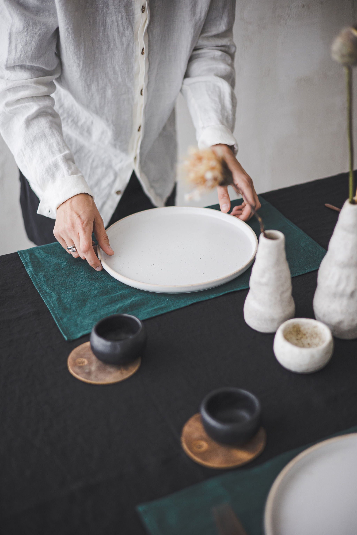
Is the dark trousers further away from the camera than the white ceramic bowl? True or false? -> true
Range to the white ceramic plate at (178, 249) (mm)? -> 1072
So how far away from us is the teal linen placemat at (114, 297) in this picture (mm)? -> 988
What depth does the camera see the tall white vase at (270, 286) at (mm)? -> 864
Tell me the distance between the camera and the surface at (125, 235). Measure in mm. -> 1123
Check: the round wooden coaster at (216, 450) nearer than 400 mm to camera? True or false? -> false
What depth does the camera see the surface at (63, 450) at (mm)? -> 768
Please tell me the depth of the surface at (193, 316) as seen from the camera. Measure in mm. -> 947
